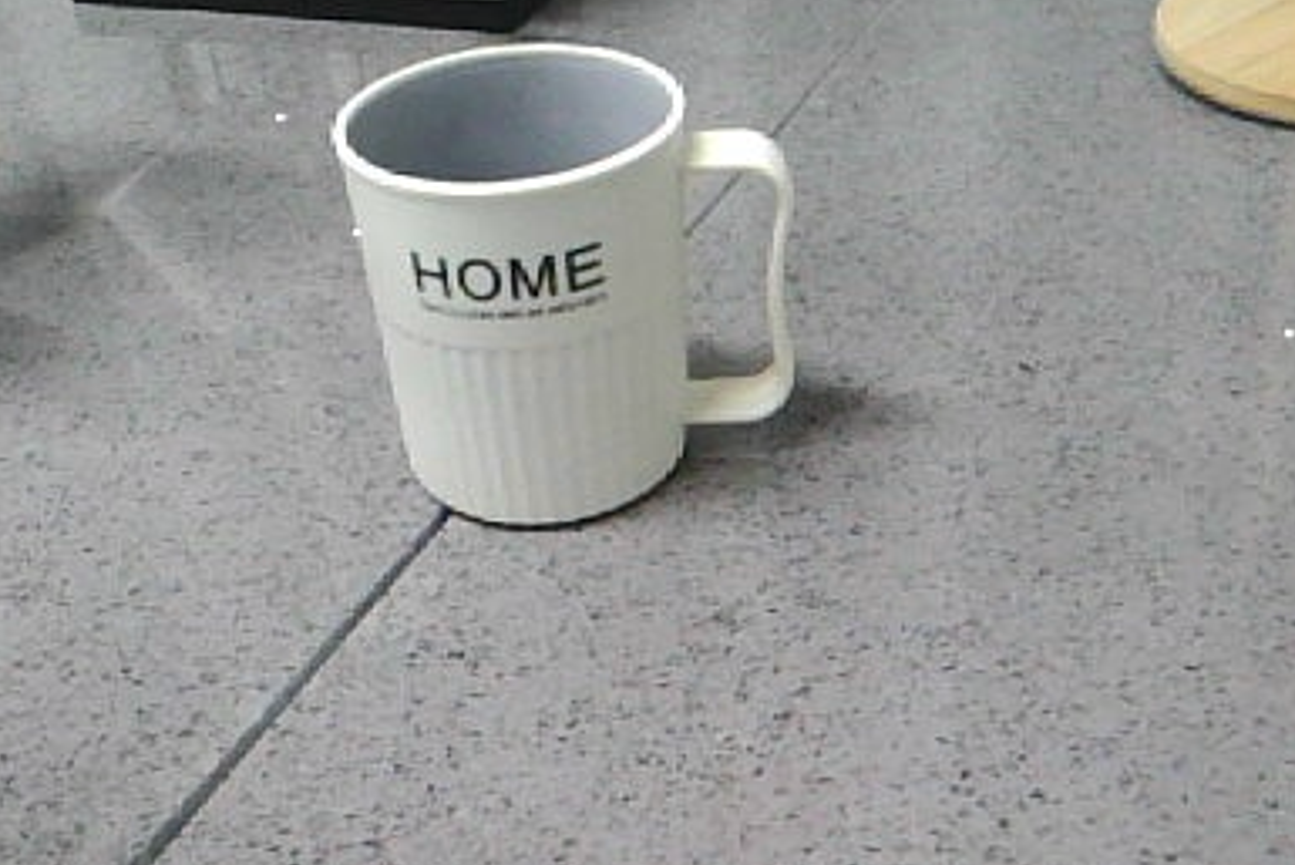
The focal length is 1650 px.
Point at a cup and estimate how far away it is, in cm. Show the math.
Location: (512, 419)
Edges: (534, 45), (640, 494)
Span in the image = √((640 − 534)² + (494 − 45)²) = 461 px
Physical span ≈ 11.4 cm
Distance from the camera = focal length × physical span ÷ span in the image = 1650 × 11.4 ÷ 461 = 40.8 cm
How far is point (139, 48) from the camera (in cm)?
70.2
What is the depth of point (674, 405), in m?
0.420
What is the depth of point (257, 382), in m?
0.489
